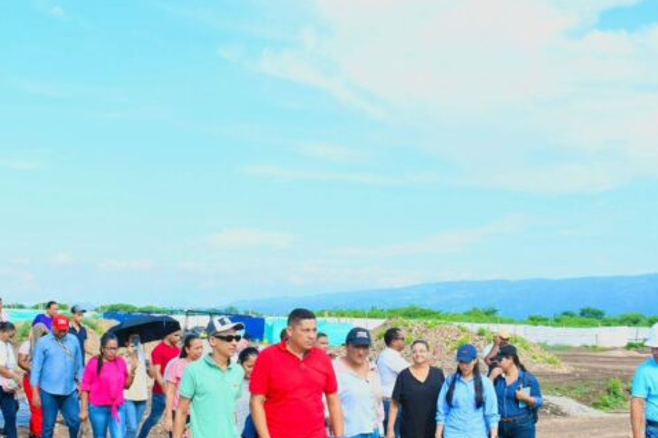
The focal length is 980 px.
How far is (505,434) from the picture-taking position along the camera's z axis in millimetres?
10594

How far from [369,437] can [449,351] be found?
1205 inches

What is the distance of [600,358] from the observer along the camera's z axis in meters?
49.7

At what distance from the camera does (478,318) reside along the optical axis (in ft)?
185

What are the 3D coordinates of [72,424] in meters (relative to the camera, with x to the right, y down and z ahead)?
(-2.96, 2.38, 11.26)

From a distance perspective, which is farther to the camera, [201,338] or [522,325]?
[522,325]

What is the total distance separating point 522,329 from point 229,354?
55185mm

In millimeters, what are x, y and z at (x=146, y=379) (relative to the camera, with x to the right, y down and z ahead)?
(-2195, 1932, 11764)

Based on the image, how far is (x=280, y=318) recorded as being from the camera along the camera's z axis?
38612 mm

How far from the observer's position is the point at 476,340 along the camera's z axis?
38.2 m

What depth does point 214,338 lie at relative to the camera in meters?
7.63

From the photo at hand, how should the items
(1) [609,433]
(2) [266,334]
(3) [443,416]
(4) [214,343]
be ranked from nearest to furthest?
1. (4) [214,343]
2. (3) [443,416]
3. (1) [609,433]
4. (2) [266,334]

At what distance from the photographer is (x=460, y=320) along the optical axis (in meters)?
53.2

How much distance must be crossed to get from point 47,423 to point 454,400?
4681 mm

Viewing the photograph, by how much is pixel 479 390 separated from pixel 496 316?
5463 centimetres

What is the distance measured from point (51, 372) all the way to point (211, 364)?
404 cm

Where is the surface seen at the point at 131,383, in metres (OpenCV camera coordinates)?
(-2.32, 1.94, 11.49)

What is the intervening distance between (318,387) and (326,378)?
0.10m

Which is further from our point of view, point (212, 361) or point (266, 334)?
point (266, 334)

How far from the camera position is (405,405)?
954cm

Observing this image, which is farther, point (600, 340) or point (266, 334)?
point (600, 340)

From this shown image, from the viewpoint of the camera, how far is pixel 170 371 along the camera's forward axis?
11.1 meters

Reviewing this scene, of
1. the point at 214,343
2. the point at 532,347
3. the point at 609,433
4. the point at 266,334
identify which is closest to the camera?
the point at 214,343
